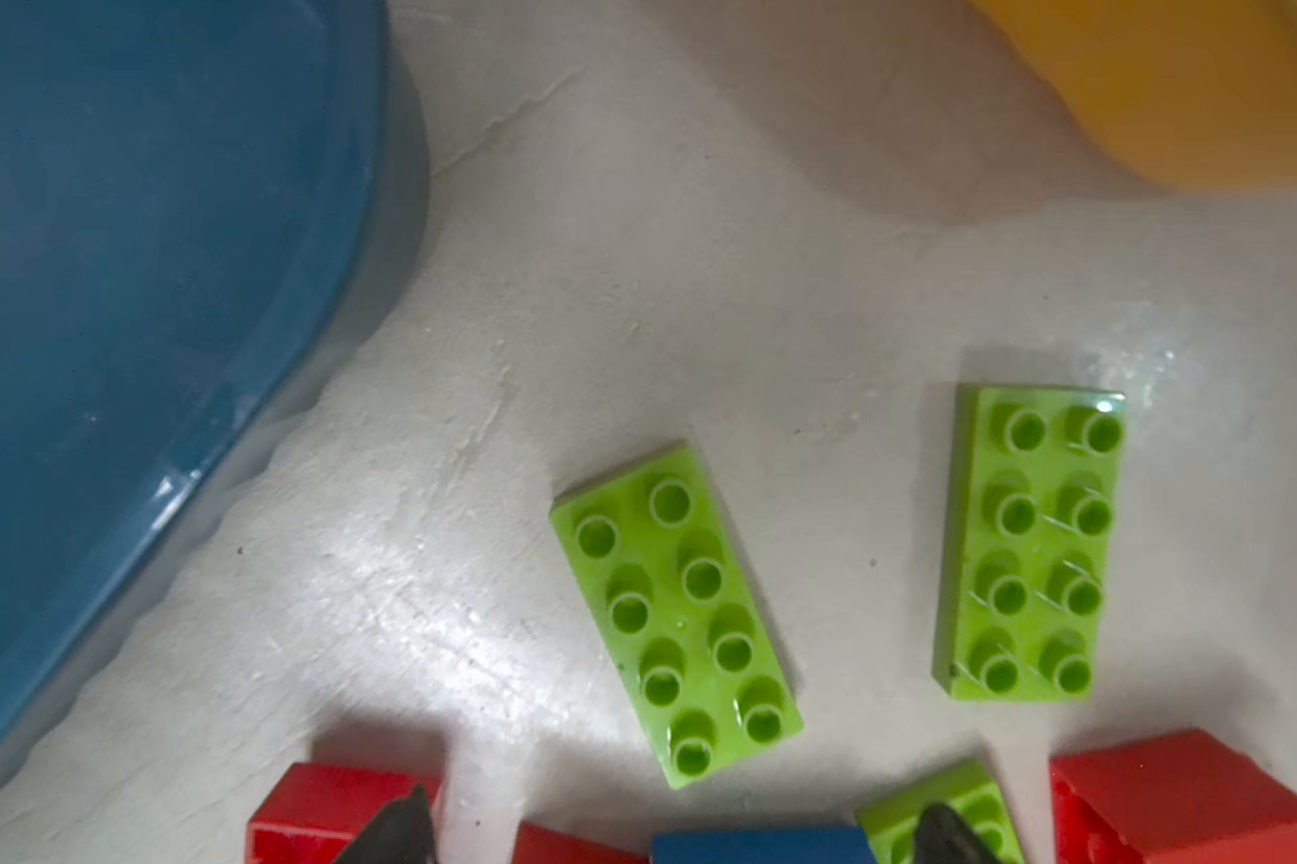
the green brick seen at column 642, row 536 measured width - 3.1 cm.
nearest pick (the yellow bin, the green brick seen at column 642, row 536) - The yellow bin.
